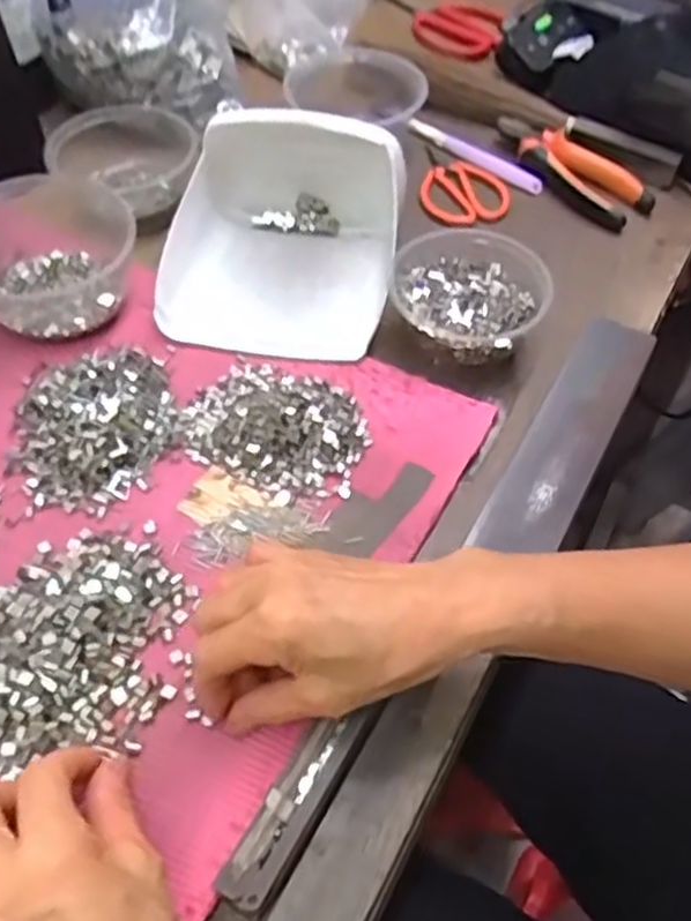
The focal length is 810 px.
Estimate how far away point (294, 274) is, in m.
0.517
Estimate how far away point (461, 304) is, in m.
0.525
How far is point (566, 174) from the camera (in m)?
0.676
